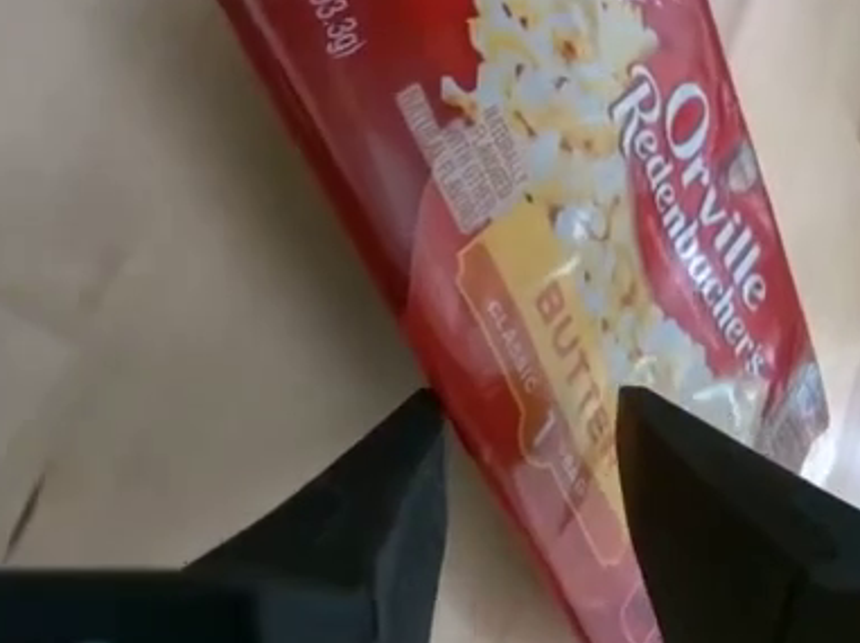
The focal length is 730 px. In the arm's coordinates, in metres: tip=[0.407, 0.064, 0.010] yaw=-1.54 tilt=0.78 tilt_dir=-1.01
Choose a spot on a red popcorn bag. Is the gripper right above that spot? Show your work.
Red popcorn bag: pixel (468, 12)
Where the gripper would land: (540, 413)
Error right in the image: about -0.016 m
Error up in the image: about 0.056 m
Image right, in the arm's axes = (cos(yaw), sin(yaw)) = (cos(-1.54), sin(-1.54)) = (0.031, -1.000)
Image up, in the arm's axes = (-sin(yaw), cos(yaw)) = (1.000, 0.031)
Move = error right * image right + error up * image up = -0.016 * (0.031, -1.000) + 0.056 * (1.000, 0.031) = (0.056, 0.018) m
Goal = tip + move = (0.407, 0.064) + (0.056, 0.018) = (0.463, 0.082) m
Distance to move = sqrt(0.056^2 + 0.018^2) = 0.059 m
Lined up (within 0.02 m)? 0.059 >= 0.02, so no
